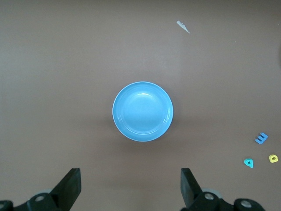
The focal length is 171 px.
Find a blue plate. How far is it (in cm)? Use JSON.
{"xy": [142, 111], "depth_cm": 56.8}
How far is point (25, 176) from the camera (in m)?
0.622
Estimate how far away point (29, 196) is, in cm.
62.9
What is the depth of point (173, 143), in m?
0.585
